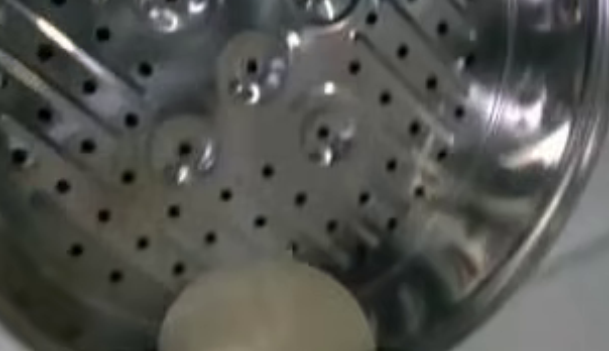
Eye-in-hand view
Based on this photo, what's the distance between the spot at column 474, row 287 and the spot at column 87, row 291?
A) 5.5 cm
B) 10.3 cm
C) 19.3 cm
Answer:
C) 19.3 cm
Looking at this photo, what's the depth of the spot at column 501, row 170?
A) 19.2 cm
B) 126.5 cm
C) 67.5 cm
D) 36.0 cm
Answer:
D) 36.0 cm
Looking at this photo, what's the depth of the spot at column 87, row 291?
A) 16.0 cm
B) 7.7 cm
C) 33.0 cm
Answer:
C) 33.0 cm
The spot at column 454, row 37 is how far from the camera?
A) 18.6 cm
B) 35.6 cm
Answer:
B) 35.6 cm
i need the depth for the spot at column 474, row 287
A) 32.6 cm
B) 15.0 cm
Answer:
A) 32.6 cm
If I drew a straight line from the spot at column 501, row 170 to the spot at column 454, row 37, how long would it be?
A) 14.8 cm
B) 7.4 cm
C) 3.7 cm
D) 1.8 cm
Answer:
B) 7.4 cm
